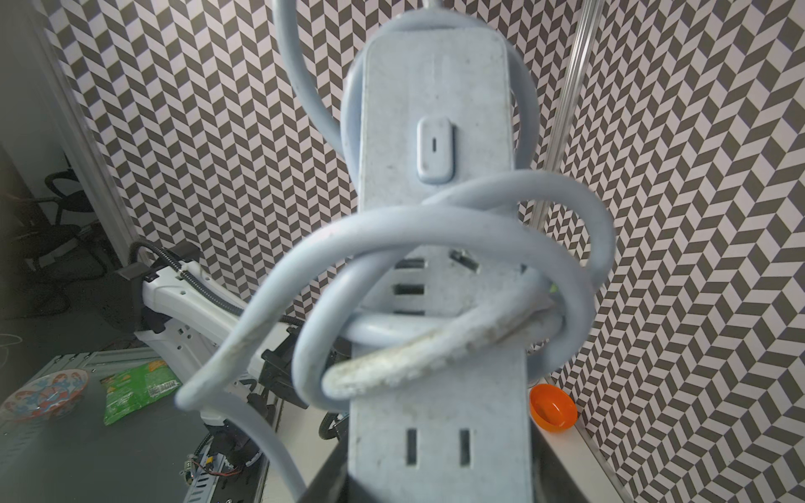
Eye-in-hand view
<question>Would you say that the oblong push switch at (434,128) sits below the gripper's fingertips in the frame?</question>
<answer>No.</answer>
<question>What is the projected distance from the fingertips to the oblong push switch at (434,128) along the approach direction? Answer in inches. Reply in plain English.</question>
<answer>Looking down the gripper's axis, the fingertips are behind the oblong push switch at (434,128) by 1.0 in.</answer>
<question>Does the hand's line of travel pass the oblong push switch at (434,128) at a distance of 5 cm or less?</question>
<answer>no</answer>
